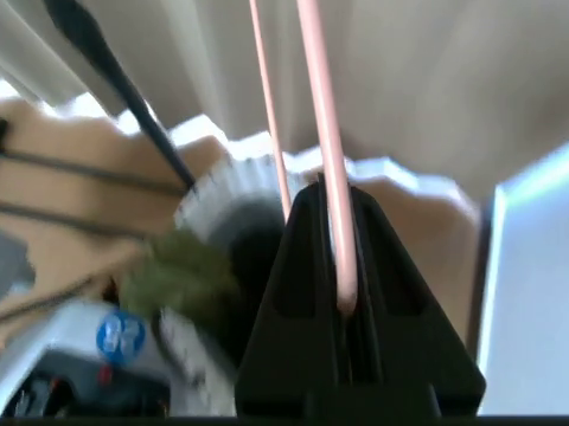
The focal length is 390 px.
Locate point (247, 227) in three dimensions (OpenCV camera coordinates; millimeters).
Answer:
(-74, 30, 793)

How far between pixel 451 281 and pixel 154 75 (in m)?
0.913

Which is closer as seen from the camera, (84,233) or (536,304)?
(536,304)

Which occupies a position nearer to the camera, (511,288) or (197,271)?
(197,271)

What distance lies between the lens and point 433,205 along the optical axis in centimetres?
105.6

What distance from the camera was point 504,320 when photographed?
0.844 m

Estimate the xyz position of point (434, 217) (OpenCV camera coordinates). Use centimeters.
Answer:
(41.8, 1.1, 105.0)

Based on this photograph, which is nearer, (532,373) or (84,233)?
(532,373)

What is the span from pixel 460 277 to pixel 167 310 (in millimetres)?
773

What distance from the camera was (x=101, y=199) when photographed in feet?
3.559

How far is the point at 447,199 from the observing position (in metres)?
1.052

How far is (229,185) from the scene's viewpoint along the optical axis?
730 millimetres

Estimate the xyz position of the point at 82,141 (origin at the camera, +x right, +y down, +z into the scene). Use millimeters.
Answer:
(-573, -204, 1126)

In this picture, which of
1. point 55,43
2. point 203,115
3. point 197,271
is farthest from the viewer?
point 203,115

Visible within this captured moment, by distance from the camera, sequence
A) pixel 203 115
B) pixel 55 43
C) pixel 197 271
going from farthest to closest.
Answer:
1. pixel 203 115
2. pixel 55 43
3. pixel 197 271

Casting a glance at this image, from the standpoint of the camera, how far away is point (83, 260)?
1.052 meters

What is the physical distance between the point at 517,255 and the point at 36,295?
119.1 cm

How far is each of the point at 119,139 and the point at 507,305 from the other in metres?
1.101

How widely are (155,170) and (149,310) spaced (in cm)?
61.4

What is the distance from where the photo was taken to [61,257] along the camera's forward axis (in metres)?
1.056

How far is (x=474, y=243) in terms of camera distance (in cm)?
101.3

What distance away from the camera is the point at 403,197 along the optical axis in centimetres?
106.5

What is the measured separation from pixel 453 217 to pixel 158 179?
32.48 inches
